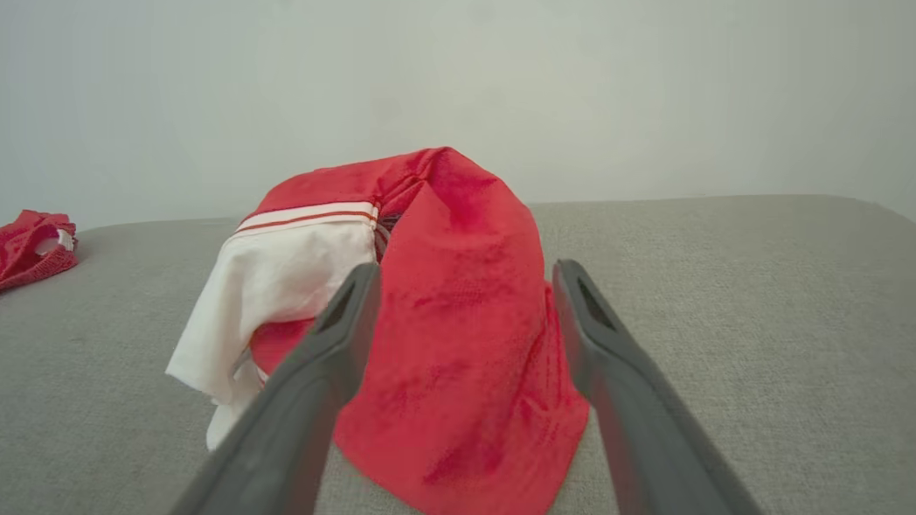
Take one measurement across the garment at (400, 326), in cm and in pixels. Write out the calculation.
Real size ≈ 19.6 cm
Opposite edges: (352, 463), (462, 155)
Size in pixels = √((462 − 352)² + (463 − 155)²) = 327 px
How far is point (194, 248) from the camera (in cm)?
44.2
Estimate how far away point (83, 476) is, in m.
0.229
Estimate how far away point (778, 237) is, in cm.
37.4
